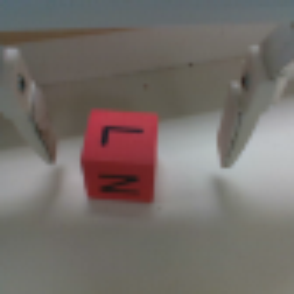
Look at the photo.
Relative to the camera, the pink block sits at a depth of 16.9 centimeters.
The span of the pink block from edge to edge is 3.4 centimeters.
